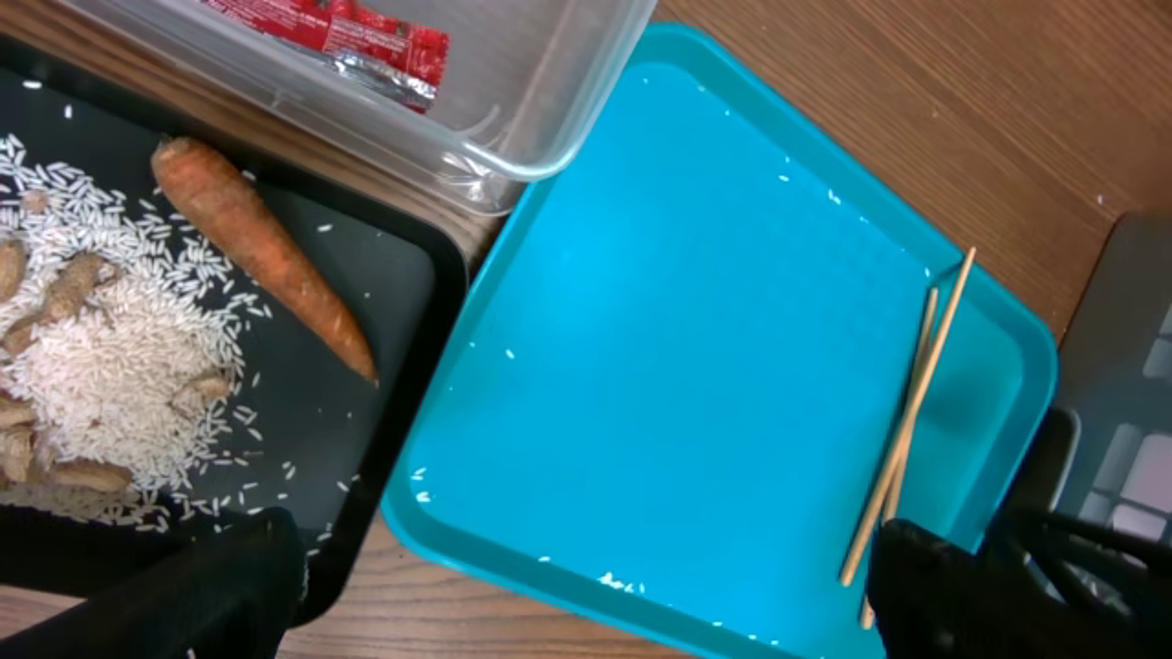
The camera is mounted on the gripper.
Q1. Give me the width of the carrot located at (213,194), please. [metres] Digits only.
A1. 0.022

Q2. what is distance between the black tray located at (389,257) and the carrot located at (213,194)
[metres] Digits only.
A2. 0.074

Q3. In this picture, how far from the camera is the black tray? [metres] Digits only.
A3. 0.281

